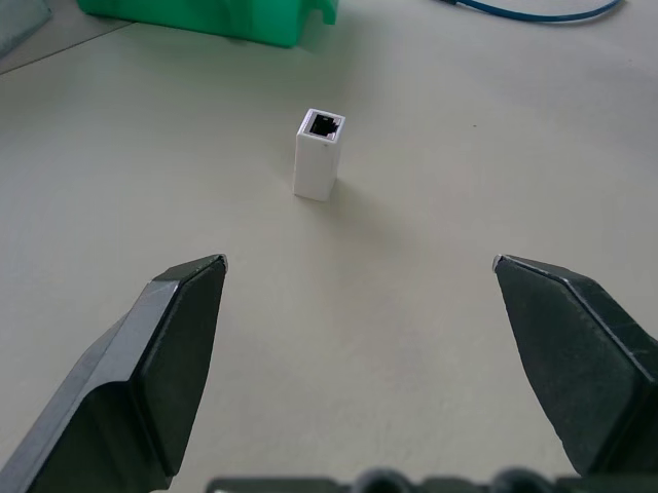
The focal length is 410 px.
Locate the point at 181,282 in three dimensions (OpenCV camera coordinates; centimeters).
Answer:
(-2.9, 0.7, 7.9)

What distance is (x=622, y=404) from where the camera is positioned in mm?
62

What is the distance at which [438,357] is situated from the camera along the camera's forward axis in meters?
0.147

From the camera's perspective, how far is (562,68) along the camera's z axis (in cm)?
28.6

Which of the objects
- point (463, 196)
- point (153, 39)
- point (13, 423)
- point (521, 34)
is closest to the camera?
point (13, 423)

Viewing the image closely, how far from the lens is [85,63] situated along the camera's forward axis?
226 millimetres

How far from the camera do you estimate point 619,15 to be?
0.352 m

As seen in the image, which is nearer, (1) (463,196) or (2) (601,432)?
(2) (601,432)

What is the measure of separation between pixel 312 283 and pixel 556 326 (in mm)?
97

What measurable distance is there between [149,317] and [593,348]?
77mm

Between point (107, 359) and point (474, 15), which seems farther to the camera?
point (474, 15)

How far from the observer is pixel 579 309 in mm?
73

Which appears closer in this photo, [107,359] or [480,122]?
[107,359]

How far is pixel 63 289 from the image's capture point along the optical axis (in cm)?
14.6

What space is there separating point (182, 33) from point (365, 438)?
0.843ft

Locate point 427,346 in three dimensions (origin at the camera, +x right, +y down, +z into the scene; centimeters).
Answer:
(3.6, 3.7, 15.0)

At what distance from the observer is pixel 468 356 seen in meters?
0.148

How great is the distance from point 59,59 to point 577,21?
0.389 metres

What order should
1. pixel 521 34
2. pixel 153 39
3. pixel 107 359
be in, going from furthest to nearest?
pixel 521 34 → pixel 153 39 → pixel 107 359

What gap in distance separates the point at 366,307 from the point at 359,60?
0.182 meters

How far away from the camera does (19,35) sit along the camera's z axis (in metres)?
0.222

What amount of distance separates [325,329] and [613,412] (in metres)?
0.098

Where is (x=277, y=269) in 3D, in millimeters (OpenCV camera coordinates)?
(-21, 9, 163)
